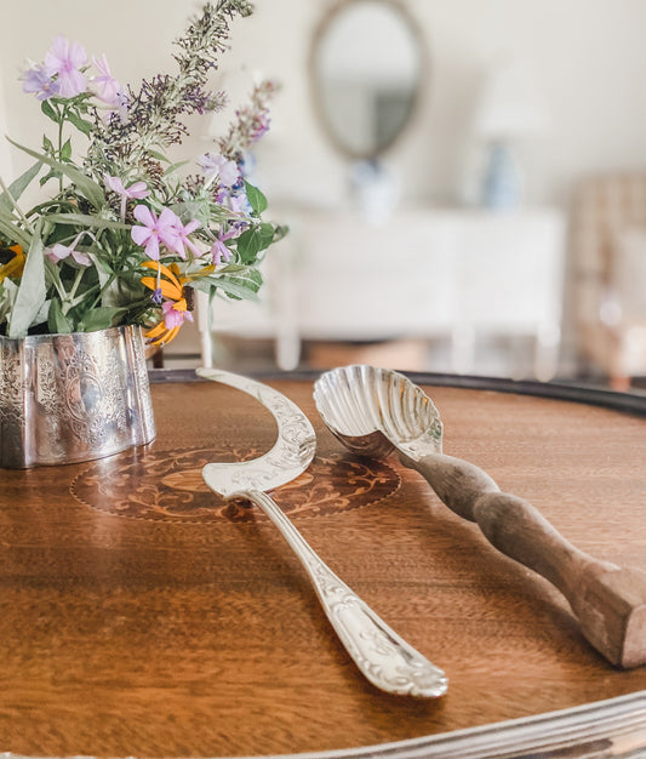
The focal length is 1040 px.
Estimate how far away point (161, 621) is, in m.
0.518
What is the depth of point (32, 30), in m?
0.812
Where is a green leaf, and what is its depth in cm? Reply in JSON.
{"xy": [29, 289], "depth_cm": 65.6}
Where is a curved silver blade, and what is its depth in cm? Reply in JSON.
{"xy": [281, 451], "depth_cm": 70.7}
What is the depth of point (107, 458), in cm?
71.6
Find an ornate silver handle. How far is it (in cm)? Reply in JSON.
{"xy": [360, 621], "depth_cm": 50.0}
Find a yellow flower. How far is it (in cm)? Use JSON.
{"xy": [171, 303], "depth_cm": 68.8}
